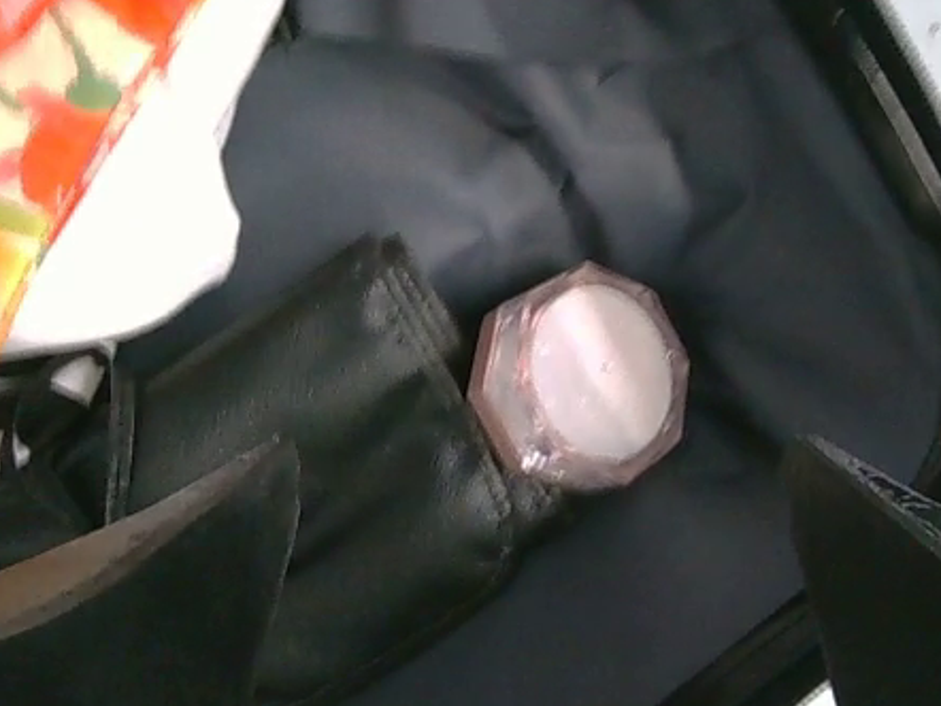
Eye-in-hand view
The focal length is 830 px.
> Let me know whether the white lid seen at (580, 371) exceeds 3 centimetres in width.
Yes
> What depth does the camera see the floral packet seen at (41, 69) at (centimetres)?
Approximately 17.0 centimetres
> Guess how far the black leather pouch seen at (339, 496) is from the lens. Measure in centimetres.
Approximately 25.2 centimetres
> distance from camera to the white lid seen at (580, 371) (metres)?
Approximately 0.250 metres
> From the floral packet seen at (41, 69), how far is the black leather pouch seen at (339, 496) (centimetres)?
Approximately 13.9 centimetres
